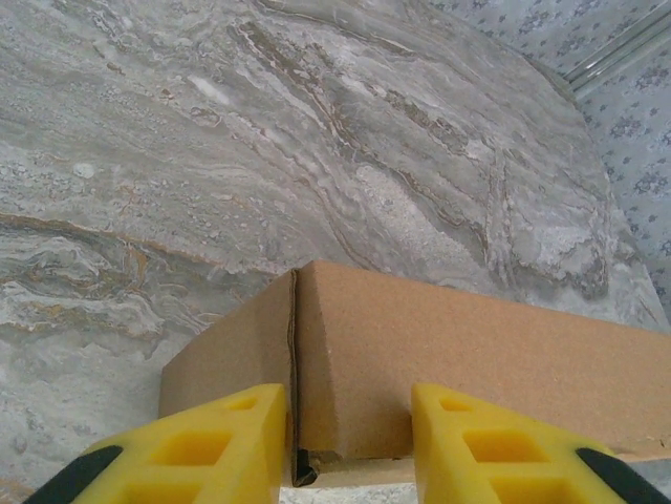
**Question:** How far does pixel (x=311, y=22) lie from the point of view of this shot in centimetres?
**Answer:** About 40.7 centimetres.

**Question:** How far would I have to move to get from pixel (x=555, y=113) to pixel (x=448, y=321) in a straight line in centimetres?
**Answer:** About 67.3 centimetres.

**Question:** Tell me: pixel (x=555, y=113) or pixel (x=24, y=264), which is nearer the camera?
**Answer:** Pixel (x=24, y=264).

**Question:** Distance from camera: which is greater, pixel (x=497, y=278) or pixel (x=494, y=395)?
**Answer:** Pixel (x=497, y=278).

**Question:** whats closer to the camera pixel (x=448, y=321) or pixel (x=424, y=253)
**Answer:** Pixel (x=448, y=321).

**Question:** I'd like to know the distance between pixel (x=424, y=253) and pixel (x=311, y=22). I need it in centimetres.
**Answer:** About 25.5 centimetres.

